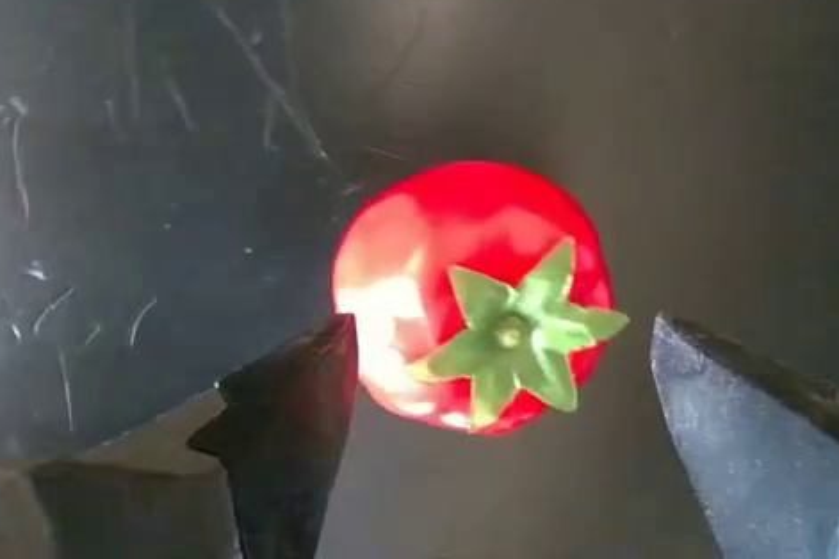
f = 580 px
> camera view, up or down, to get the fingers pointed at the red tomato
up
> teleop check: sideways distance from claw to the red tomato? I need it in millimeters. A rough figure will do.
8 to the left
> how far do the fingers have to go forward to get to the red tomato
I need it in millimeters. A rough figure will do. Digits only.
10
